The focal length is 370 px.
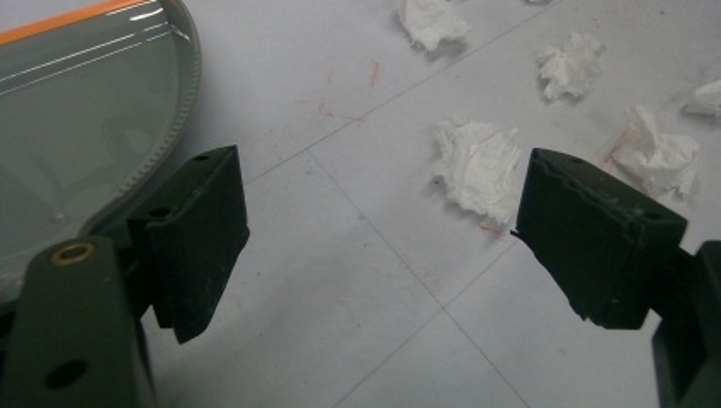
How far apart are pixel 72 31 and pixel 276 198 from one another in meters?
0.14

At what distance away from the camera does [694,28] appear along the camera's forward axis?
235 millimetres

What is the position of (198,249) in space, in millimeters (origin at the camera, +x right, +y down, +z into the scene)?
(-34, 10, 78)

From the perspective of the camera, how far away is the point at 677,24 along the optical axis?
0.772 ft

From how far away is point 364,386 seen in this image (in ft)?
0.42

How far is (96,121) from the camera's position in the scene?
16.7 centimetres

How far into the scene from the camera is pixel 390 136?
0.584 ft

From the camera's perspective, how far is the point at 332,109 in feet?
0.60

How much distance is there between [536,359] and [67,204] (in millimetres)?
194

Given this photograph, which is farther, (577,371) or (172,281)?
(577,371)

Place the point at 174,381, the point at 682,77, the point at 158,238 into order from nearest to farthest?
the point at 158,238 < the point at 174,381 < the point at 682,77

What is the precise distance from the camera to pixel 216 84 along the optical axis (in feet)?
0.60

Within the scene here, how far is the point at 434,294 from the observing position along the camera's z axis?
144mm

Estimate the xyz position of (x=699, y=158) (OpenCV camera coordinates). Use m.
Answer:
(0.175, -0.023, 0.187)

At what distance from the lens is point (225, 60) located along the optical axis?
0.19 m

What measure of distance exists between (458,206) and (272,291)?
8.6cm

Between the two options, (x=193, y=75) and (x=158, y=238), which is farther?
(x=193, y=75)

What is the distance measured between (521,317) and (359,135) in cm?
10.5

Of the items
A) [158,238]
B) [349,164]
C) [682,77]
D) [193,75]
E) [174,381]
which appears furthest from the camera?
[682,77]

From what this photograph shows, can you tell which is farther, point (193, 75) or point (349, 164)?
point (349, 164)

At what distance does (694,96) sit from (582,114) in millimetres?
62

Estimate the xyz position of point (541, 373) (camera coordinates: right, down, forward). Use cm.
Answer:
(6.7, 6.2, 13.4)

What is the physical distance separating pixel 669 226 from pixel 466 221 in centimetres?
9.3
